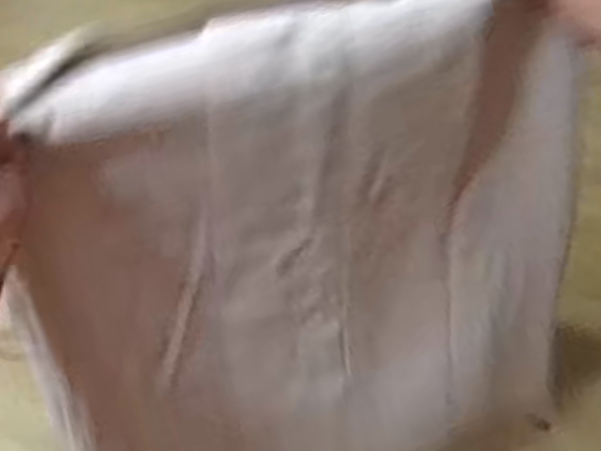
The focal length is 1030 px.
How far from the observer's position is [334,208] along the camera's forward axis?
13.31 inches

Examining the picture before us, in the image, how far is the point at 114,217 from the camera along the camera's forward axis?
31.1 centimetres

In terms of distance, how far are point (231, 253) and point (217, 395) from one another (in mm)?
62

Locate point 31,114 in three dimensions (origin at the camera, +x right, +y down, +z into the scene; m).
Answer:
(-0.073, -0.030, 0.273)

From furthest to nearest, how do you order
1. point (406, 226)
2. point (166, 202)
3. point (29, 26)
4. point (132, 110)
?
point (29, 26)
point (406, 226)
point (166, 202)
point (132, 110)

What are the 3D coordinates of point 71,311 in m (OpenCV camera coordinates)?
(-0.075, 0.028, 0.331)

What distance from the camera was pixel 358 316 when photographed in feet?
1.25

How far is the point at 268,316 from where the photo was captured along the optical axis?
36.2 centimetres

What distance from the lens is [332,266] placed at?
356 millimetres

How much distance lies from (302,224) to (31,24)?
0.34 metres

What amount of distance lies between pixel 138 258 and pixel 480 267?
0.13m

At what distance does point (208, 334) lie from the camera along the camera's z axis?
35.6 cm

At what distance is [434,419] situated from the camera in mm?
428

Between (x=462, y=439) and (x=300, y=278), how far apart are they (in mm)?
137

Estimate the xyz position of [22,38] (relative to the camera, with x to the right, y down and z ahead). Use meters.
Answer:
(-0.167, -0.112, 0.605)

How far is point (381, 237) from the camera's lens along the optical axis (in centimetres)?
35.8

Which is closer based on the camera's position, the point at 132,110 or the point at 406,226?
the point at 132,110

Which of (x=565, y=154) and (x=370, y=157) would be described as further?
(x=565, y=154)

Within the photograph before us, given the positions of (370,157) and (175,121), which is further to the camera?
(370,157)

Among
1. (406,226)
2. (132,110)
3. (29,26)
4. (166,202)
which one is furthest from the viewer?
(29,26)

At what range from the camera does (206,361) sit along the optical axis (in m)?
0.36

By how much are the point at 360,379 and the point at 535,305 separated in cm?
7.5

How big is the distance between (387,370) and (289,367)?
43mm
